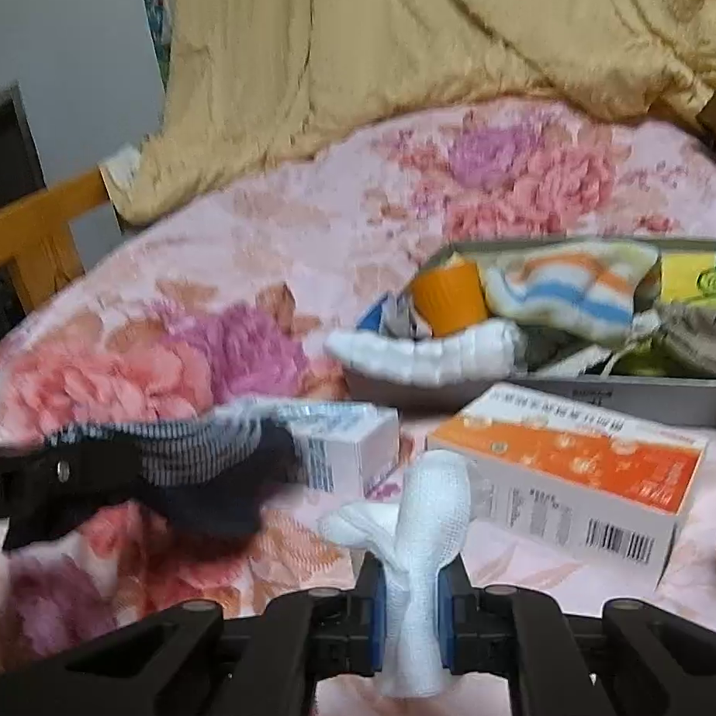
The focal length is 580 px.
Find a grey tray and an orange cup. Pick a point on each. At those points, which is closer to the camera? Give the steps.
Grey tray: at (672, 402), depth ≈ 31.5 cm
Orange cup: at (447, 296), depth ≈ 35.6 cm
Comparison: 31.5 < 35.6
Closer to the camera: grey tray
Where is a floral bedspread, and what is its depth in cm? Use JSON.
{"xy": [465, 171], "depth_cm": 72.3}
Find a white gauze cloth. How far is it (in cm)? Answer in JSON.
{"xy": [417, 534], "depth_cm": 13.3}
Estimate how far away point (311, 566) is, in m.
0.26
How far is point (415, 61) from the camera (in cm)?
78.4
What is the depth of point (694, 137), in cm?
67.4
